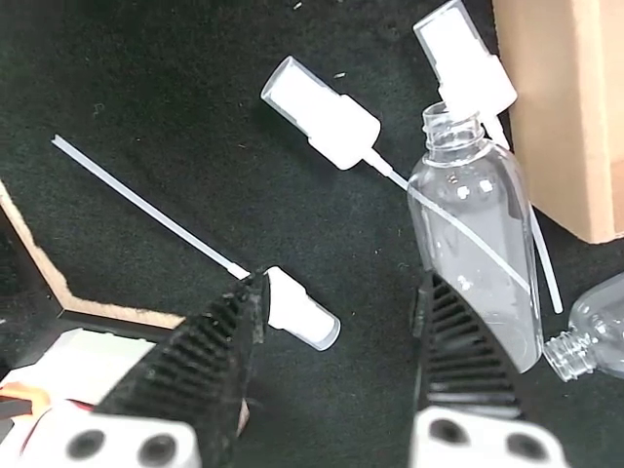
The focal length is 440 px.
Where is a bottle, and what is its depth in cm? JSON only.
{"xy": [466, 197], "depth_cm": 15.2}
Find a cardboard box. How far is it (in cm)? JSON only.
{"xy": [562, 58], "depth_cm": 13.0}
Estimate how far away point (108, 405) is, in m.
0.084
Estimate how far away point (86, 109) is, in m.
0.176
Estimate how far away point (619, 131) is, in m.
0.178
